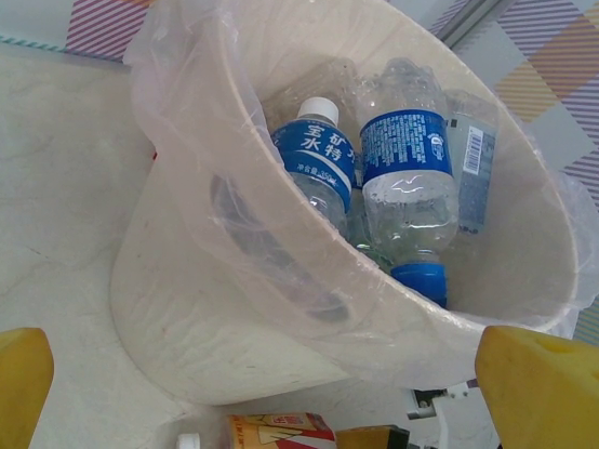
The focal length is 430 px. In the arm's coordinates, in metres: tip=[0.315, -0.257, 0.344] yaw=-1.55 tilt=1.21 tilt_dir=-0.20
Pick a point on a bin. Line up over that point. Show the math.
Bin: at (218, 327)
Spot straight below the gripper: below the picture
Gap right in the picture: about 0.052 m
Gap up in the picture: about 0.066 m
Picture right, in the arm's axes = (cos(yaw), sin(yaw)) = (cos(-1.55), sin(-1.55)) = (0.021, -1.000)
Picture up, in the arm's axes = (-sin(yaw), cos(yaw)) = (1.000, 0.021)
Move = gap right * picture right + gap up * picture up = 0.052 * (0.021, -1.000) + 0.066 * (1.000, 0.021) = (0.067, -0.051) m
New position = tip + move = (0.315, -0.257) + (0.067, -0.051) = (0.382, -0.308) m
Length of the move = sqrt(0.067^2 + (-0.051)^2) = 0.084 m
Lined up to begin with (within 0.02 m)? 0.084 >= 0.02, so no
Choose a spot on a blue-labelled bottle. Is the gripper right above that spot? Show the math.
Blue-labelled bottle: at (409, 189)
Spot straight below the gripper: below the picture
Gap right in the picture: about 0.127 m
Gap up in the picture: about 0.128 m
Picture right, in the arm's axes = (cos(yaw), sin(yaw)) = (cos(-1.55), sin(-1.55)) = (0.021, -1.000)
Picture up, in the arm's axes = (-sin(yaw), cos(yaw)) = (1.000, 0.021)
Move = gap right * picture right + gap up * picture up = 0.127 * (0.021, -1.000) + 0.128 * (1.000, 0.021) = (0.131, -0.124) m
New position = tip + move = (0.315, -0.257) + (0.131, -0.124) = (0.446, -0.381) m
Length of the move = sqrt(0.131^2 + (-0.124)^2) = 0.180 m
Lined up (within 0.02 m)? 0.180 >= 0.02, so no
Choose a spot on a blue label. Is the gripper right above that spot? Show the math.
Blue label: at (403, 140)
Spot straight below the gripper: below the picture
Gap right in the picture: about 0.118 m
Gap up in the picture: about 0.156 m
Picture right, in the arm's axes = (cos(yaw), sin(yaw)) = (cos(-1.55), sin(-1.55)) = (0.021, -1.000)
Picture up, in the arm's axes = (-sin(yaw), cos(yaw)) = (1.000, 0.021)
Move = gap right * picture right + gap up * picture up = 0.118 * (0.021, -1.000) + 0.156 * (1.000, 0.021) = (0.158, -0.115) m
New position = tip + move = (0.315, -0.257) + (0.158, -0.115) = (0.473, -0.372) m
Length of the move = sqrt(0.158^2 + (-0.115)^2) = 0.195 m
Lined up (within 0.02 m)? 0.195 >= 0.02, so no
